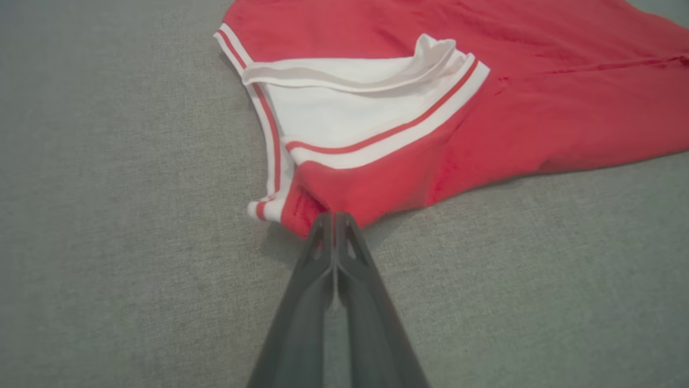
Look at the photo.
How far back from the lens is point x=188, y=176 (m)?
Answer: The distance from the camera to point x=188, y=176 is 0.155 m.
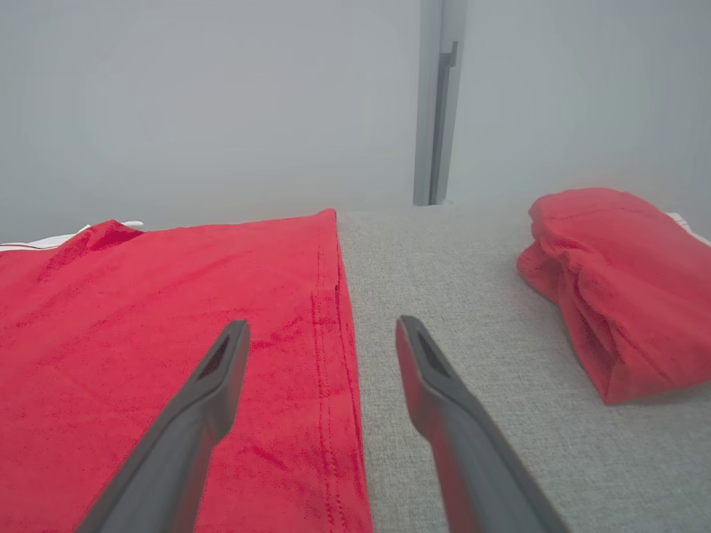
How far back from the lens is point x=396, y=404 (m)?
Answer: The distance from the camera to point x=396, y=404 is 0.194 m.
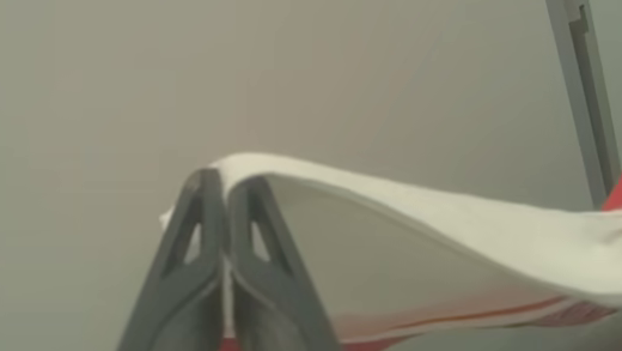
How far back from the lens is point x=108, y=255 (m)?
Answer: The distance from the camera to point x=108, y=255 is 0.520 m.
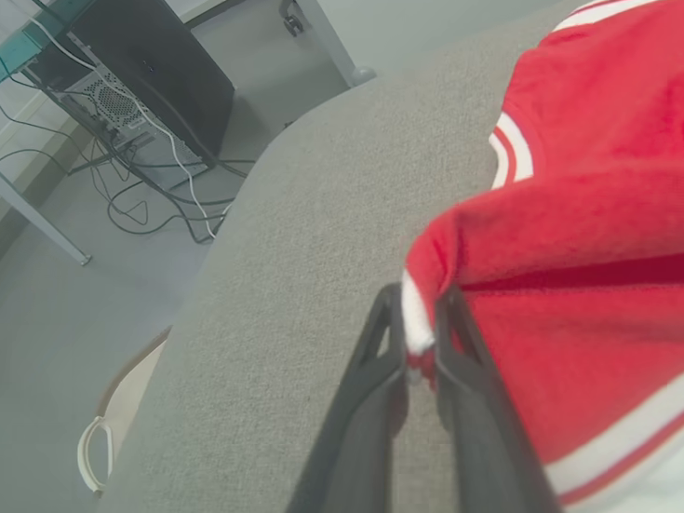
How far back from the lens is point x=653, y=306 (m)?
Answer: The distance from the camera to point x=653, y=306 is 0.118 m.
